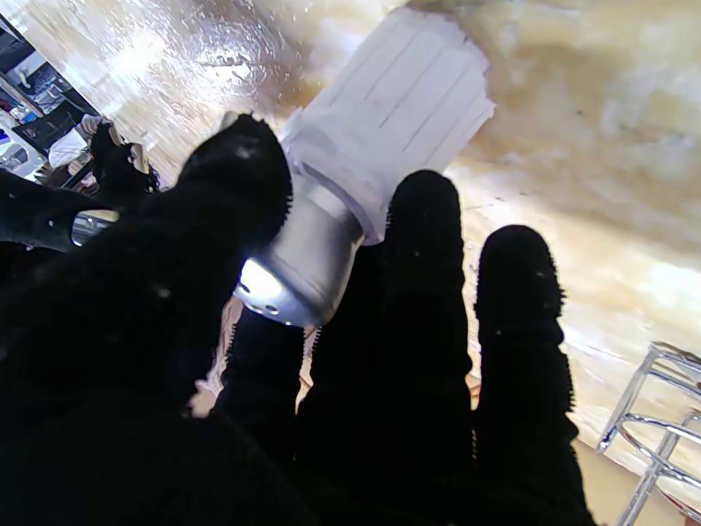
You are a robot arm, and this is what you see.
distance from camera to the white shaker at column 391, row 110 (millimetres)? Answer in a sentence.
Relative to the camera, the white shaker at column 391, row 110 sits at a depth of 112 millimetres.
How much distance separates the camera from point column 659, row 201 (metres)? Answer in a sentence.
Measured from the camera, point column 659, row 201 is 0.117 metres away.
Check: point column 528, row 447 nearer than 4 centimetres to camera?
nope
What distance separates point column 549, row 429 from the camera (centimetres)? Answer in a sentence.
The range from the camera to point column 549, row 429 is 10.3 centimetres.
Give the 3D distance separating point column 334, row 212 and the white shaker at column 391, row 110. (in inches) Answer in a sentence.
Point column 334, row 212 and the white shaker at column 391, row 110 sit about 1.3 inches from each other.
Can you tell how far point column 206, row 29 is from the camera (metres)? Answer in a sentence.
From the lens, point column 206, row 29 is about 0.205 metres away.
